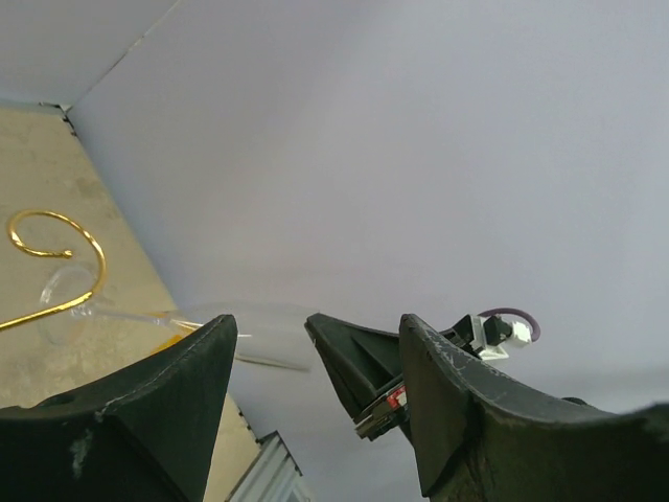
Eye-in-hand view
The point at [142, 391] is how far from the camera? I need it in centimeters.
7.8 centimeters
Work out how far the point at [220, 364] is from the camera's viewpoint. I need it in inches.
5.0 inches
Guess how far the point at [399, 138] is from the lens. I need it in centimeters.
63.2 centimeters
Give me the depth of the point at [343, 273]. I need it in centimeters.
69.4 centimeters
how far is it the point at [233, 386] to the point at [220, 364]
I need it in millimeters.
716 millimeters
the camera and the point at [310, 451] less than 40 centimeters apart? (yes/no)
no
